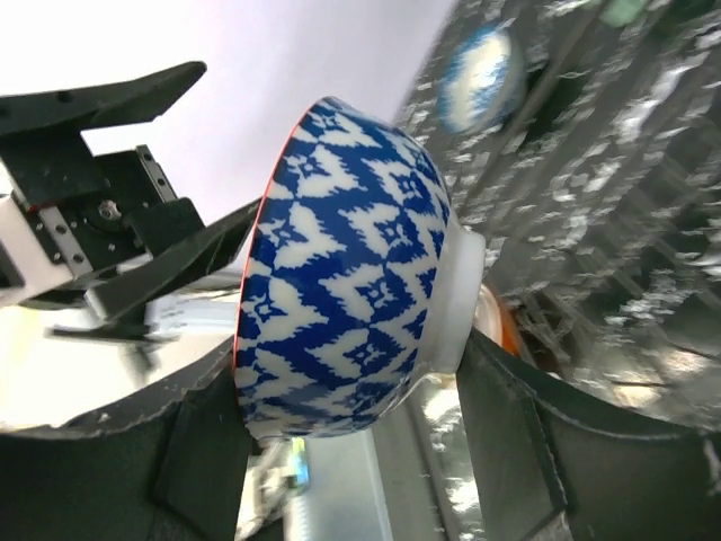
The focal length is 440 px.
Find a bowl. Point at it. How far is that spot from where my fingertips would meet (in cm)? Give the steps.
Where the fingertips would meet: pixel (359, 332), depth ≈ 14.9 cm
Bowl: pixel (349, 293), depth ≈ 10.3 cm
Ahead = object depth - fingertip depth = 10.3 - 14.9 = -4.6 cm
Right of the fingertips ≈ -0.2 cm
Down from the fingertips ≈ -1.5 cm
Total distance = √(ahead² + right² + down²) = √((-4.6)² + (-0.2)² + (-1.5)²) = 4.8 cm
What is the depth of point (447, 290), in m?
0.123
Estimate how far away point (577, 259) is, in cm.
39.7
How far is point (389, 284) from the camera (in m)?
0.106
